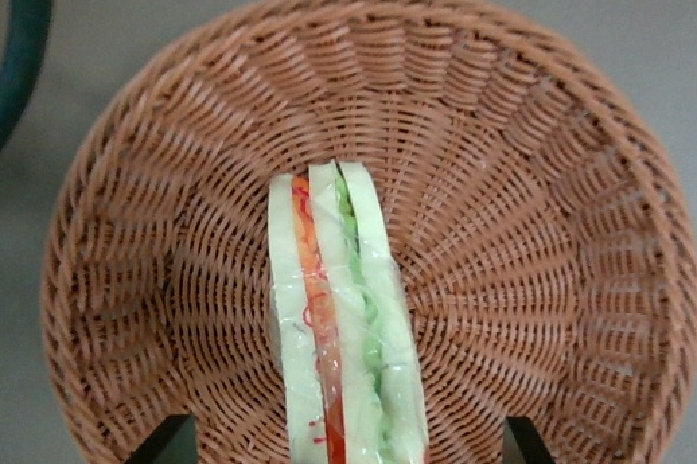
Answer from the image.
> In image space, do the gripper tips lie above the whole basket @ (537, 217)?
No.
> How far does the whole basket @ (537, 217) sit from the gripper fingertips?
15.3 centimetres.
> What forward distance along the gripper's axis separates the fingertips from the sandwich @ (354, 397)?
1.4 centimetres.
